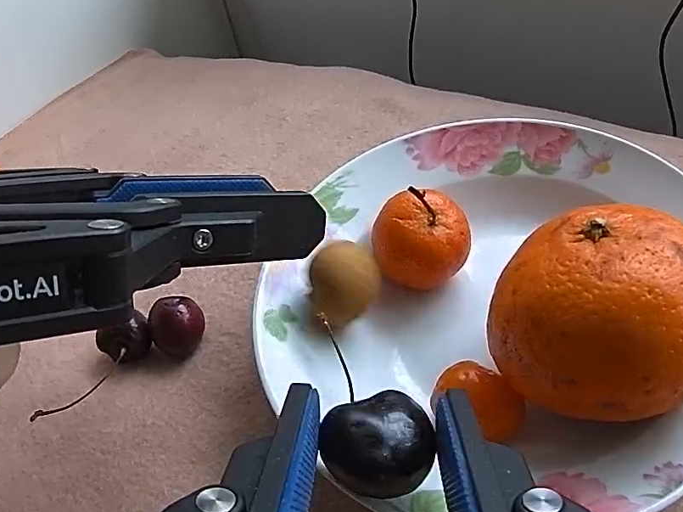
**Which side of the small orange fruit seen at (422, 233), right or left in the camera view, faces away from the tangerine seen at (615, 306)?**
left

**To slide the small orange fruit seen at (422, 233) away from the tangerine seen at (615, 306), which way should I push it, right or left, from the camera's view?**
left

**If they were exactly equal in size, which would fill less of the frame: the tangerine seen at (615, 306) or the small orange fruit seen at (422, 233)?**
the small orange fruit

